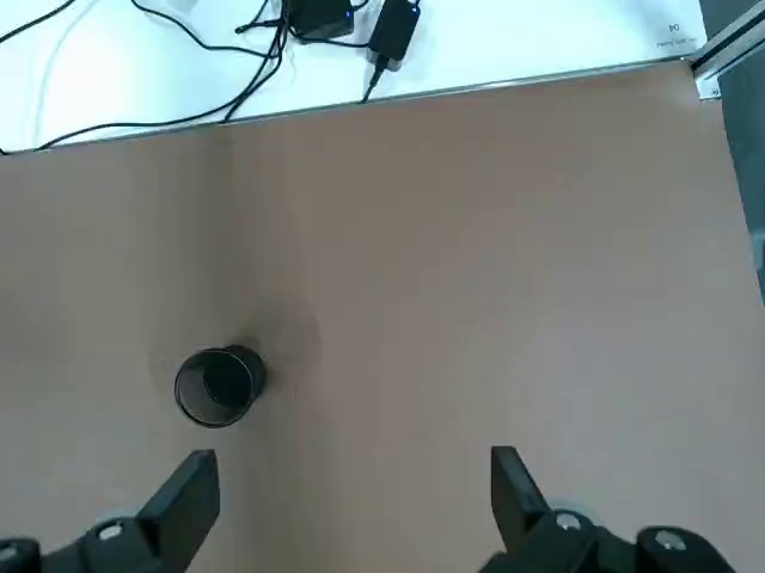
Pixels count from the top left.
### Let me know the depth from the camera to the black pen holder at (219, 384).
Approximately 611 millimetres.

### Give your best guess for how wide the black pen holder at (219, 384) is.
Approximately 108 millimetres.

